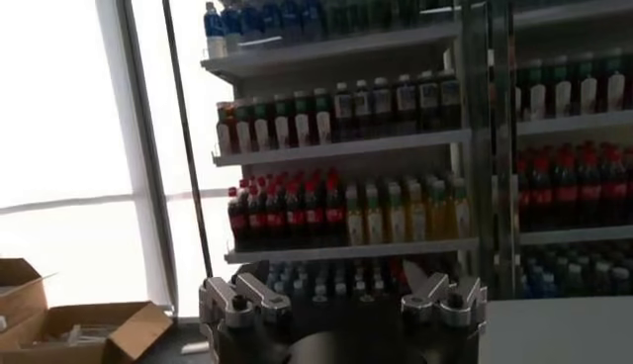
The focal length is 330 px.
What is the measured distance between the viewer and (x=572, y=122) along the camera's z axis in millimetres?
1013

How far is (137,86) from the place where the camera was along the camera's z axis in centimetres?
180.8

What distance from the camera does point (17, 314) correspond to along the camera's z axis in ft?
5.97

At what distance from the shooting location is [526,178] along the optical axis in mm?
1057

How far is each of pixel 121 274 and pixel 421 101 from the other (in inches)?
81.91

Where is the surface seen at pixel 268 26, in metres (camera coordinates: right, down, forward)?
(-0.169, -0.568, 1.147)

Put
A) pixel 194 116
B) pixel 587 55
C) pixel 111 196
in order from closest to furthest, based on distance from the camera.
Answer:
pixel 587 55, pixel 194 116, pixel 111 196

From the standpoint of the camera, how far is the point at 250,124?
46.42 inches

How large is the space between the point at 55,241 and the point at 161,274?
759 mm

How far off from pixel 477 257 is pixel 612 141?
816 mm

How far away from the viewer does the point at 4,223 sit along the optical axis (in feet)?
6.94

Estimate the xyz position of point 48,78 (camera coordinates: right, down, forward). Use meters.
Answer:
(-1.567, -0.635, 1.892)

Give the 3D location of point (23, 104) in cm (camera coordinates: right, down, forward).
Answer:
(-176.2, -49.7, 194.3)

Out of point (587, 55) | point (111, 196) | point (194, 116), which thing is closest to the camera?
point (587, 55)

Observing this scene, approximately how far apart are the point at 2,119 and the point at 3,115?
2.6 centimetres

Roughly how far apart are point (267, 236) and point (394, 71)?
0.84 m

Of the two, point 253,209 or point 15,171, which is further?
point 15,171

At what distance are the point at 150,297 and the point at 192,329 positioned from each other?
0.35m

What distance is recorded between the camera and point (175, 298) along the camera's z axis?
203.0cm

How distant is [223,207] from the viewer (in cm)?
187.0

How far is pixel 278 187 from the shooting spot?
122.9 centimetres

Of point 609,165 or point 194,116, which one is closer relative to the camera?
point 609,165
